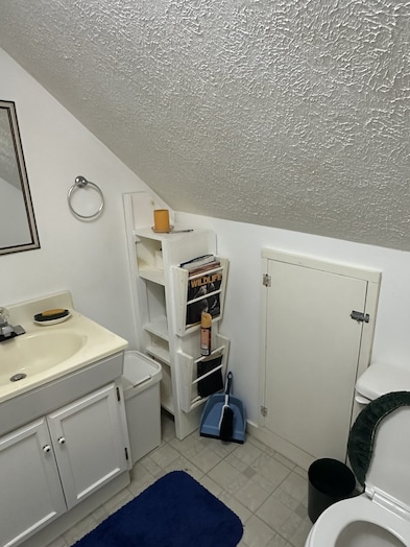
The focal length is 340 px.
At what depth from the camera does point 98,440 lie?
1532 mm

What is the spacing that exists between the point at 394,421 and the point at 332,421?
1.64 ft

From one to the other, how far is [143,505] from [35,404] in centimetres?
81

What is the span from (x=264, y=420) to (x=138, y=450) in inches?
28.2

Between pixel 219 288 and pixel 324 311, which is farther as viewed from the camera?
pixel 219 288

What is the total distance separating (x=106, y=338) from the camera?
148 cm

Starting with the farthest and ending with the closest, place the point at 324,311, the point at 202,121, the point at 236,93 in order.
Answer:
the point at 324,311 > the point at 202,121 > the point at 236,93

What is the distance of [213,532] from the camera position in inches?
58.4

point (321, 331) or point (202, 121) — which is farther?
point (321, 331)

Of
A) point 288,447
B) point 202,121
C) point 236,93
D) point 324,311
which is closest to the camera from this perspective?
point 236,93

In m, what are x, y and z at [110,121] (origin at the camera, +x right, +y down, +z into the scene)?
(-0.39, -0.64, 1.52)

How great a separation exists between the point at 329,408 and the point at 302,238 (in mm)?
829

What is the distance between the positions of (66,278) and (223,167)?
1.00 meters

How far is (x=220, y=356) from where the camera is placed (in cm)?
200

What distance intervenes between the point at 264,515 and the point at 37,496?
38.7 inches

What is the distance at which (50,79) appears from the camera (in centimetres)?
147

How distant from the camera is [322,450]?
65.8 inches

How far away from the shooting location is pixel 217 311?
1.92 meters

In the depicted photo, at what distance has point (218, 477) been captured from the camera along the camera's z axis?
175cm

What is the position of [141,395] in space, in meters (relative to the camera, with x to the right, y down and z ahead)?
(-0.32, 0.64, 1.81)

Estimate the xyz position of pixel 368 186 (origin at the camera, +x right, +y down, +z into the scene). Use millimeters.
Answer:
(508, -267, 1030)

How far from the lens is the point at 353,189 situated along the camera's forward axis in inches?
42.6
